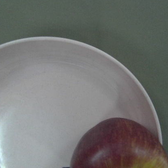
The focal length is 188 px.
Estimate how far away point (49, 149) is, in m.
0.19
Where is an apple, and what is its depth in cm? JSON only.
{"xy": [121, 145], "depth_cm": 13.7}
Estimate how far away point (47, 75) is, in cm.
18.2
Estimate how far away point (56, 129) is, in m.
0.19
